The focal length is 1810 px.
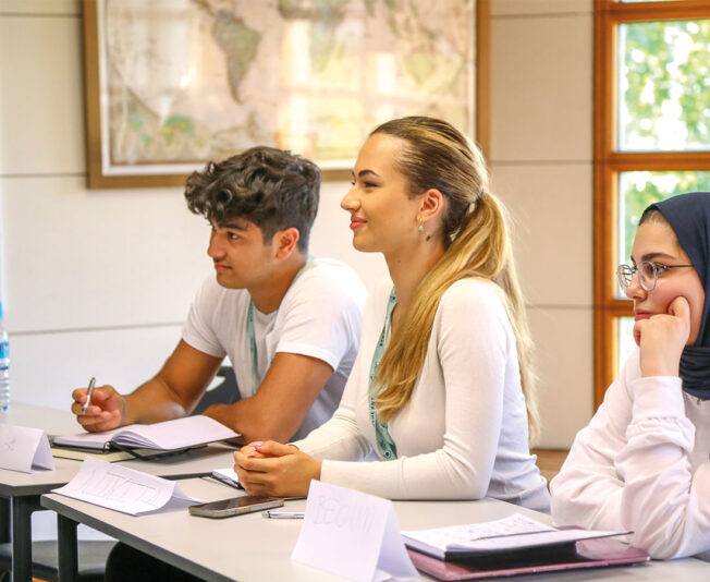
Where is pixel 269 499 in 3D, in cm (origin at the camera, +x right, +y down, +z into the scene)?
(-15, 37, 321)

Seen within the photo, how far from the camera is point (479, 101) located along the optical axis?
816 cm

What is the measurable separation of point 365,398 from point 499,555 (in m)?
1.29

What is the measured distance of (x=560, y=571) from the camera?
2475 millimetres

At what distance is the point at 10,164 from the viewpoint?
22.2 feet

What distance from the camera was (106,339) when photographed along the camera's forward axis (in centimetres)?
708

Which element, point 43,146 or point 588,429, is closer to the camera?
point 588,429

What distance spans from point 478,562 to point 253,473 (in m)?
0.91

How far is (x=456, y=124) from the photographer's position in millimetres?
8059

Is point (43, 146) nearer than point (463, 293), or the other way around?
point (463, 293)

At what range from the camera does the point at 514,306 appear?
368 centimetres

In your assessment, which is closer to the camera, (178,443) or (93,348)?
(178,443)

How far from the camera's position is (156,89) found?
709cm

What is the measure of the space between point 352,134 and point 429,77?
1.58 ft

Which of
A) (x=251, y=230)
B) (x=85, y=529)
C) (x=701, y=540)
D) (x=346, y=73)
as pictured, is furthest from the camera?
(x=346, y=73)

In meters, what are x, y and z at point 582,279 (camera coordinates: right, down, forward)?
(1.04, -0.05, 8.30)

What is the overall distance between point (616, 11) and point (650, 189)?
82cm

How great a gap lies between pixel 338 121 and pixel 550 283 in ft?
4.51

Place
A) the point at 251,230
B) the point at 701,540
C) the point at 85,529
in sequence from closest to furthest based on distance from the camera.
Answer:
the point at 701,540
the point at 251,230
the point at 85,529

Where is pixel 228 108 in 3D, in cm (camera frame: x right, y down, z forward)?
(-51, -74, 732)

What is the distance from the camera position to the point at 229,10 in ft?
23.9

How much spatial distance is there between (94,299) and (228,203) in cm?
256

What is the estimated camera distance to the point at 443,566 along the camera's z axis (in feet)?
7.96
